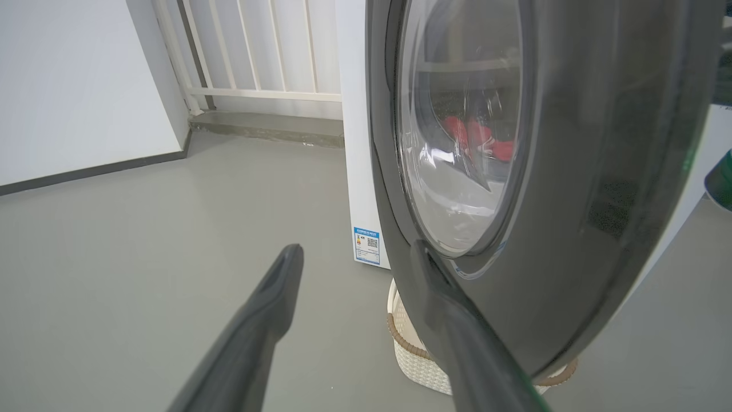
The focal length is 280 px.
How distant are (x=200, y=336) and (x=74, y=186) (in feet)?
3.93

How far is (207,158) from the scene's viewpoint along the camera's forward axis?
1.33 m

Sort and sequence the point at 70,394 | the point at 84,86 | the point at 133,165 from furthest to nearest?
the point at 133,165, the point at 84,86, the point at 70,394

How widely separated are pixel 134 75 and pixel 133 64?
0.04 meters

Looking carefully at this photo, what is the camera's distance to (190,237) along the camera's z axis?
0.86m

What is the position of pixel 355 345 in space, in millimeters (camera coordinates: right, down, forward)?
(-18, 290, 551)

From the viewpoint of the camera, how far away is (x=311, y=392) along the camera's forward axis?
0.48 meters

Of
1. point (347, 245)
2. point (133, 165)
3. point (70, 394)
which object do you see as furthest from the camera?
point (133, 165)

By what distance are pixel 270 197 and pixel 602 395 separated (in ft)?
3.34

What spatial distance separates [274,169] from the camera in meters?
1.22

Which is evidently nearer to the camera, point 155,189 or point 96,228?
point 96,228

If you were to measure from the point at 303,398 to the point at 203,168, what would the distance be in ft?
3.65

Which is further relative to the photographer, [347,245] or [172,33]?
[172,33]

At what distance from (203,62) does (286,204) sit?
0.87 meters

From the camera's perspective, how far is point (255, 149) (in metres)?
1.39

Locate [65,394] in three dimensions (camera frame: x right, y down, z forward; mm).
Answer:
(-551, 359, 471)

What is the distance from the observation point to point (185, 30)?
122.5cm

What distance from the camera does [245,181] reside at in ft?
3.77

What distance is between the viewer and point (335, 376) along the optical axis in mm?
502

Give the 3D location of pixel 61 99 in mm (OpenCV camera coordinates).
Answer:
(-1244, -415, 1073)

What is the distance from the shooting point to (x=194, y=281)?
2.317 ft

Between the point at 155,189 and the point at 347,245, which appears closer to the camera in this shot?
the point at 347,245

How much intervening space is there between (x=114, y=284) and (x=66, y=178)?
3.058 ft
